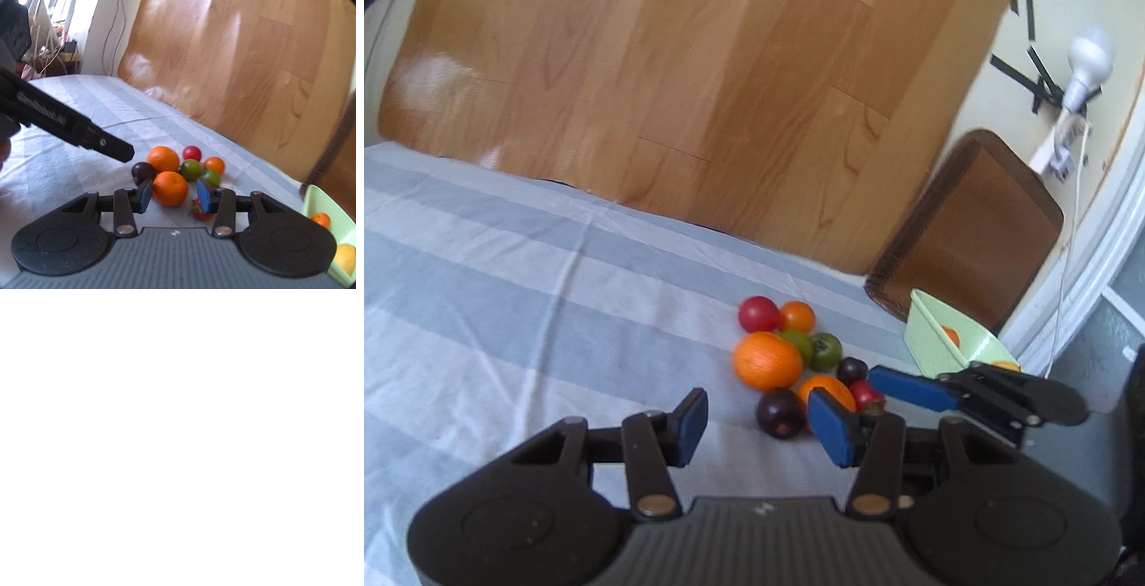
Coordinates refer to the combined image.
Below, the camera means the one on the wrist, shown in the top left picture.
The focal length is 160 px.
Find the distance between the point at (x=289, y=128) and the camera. Around 12.3 in.
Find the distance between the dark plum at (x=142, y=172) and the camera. Around 6.8 in.
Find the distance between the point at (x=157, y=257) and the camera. Around 1.6 in.
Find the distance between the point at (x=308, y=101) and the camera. Around 10.5 in.
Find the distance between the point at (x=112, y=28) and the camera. Around 23.2 in.
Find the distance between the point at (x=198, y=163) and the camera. Around 8.4 in.
